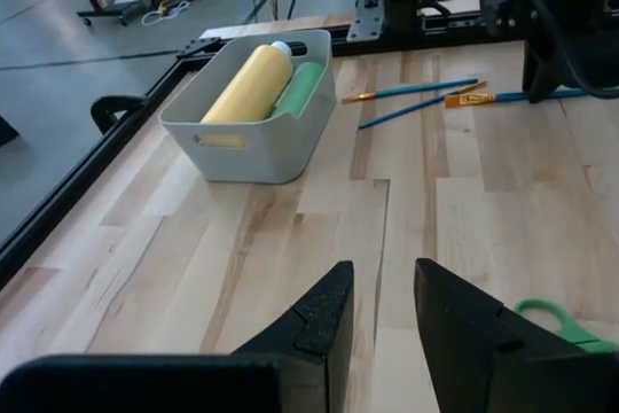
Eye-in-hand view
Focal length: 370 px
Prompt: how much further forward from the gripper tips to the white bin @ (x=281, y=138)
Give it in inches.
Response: 9.9 inches.

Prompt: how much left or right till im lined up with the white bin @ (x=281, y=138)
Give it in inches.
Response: Left by 2.9 inches.

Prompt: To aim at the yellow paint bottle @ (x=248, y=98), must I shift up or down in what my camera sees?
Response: Up.

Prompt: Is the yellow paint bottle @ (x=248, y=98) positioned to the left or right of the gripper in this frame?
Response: Left.

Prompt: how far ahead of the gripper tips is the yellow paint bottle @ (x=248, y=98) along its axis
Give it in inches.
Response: 11.7 inches.

